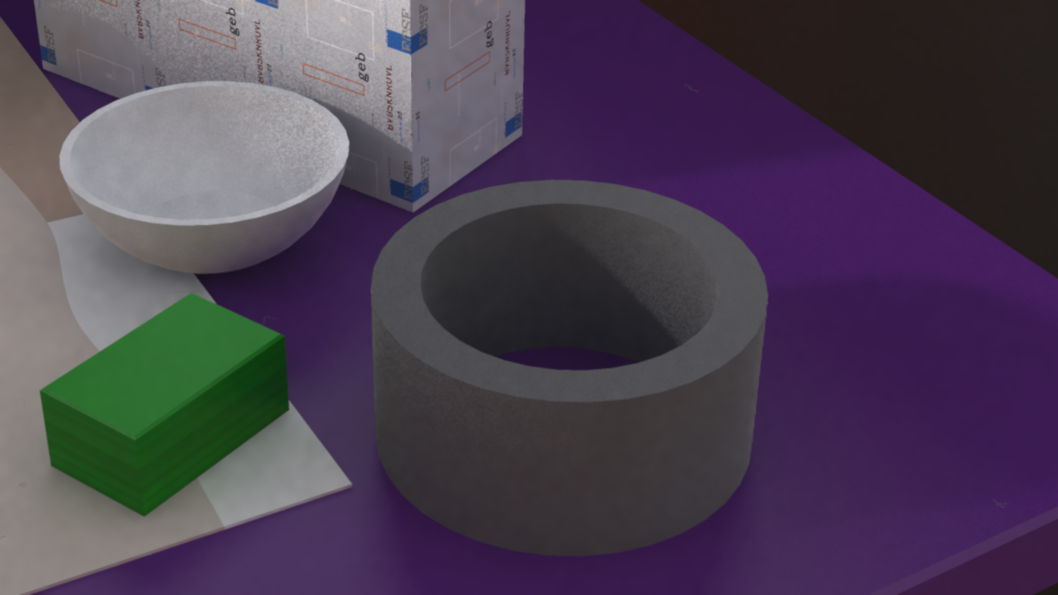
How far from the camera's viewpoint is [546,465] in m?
0.47

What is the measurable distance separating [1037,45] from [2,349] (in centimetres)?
46.3

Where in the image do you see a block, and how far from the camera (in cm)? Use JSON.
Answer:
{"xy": [165, 402], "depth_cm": 48.7}

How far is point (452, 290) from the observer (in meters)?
0.53

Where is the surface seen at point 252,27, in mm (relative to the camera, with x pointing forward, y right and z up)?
(615, -87, 85)

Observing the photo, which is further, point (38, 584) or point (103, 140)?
point (103, 140)

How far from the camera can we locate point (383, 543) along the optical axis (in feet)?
1.59

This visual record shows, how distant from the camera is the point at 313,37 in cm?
60.2

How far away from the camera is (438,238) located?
1.685 ft

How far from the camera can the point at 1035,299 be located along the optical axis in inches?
22.90

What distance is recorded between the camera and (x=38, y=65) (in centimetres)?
69.0

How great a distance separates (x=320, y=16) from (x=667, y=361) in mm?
188

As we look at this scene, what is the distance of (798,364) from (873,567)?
3.34 inches

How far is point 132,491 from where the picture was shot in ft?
1.60

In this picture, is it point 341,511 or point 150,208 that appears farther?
point 150,208

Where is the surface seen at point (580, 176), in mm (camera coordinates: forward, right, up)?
(635, 17, 39)

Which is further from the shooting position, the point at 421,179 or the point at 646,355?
the point at 421,179

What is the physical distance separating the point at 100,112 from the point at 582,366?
0.562ft
